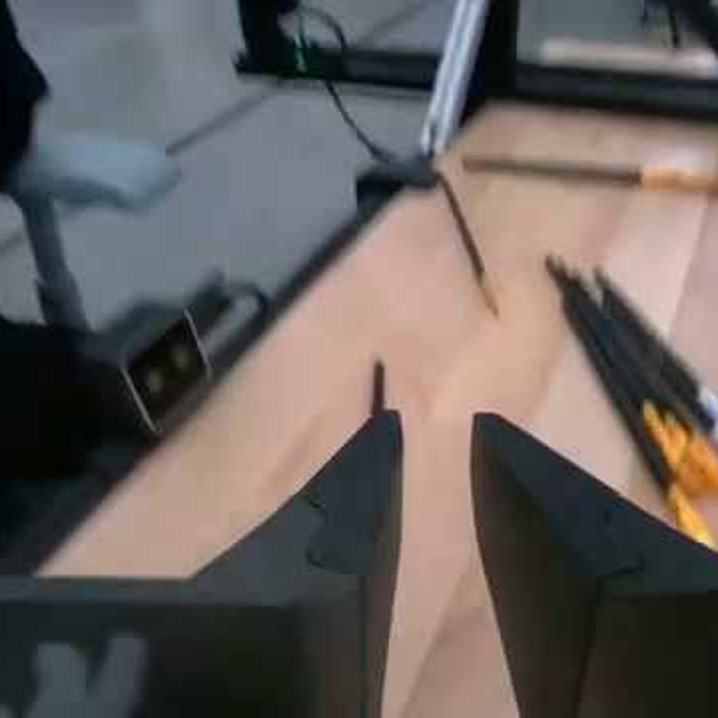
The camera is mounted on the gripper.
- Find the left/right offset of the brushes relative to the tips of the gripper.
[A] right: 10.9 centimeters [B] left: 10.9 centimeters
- A
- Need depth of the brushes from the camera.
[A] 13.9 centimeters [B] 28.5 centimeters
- B
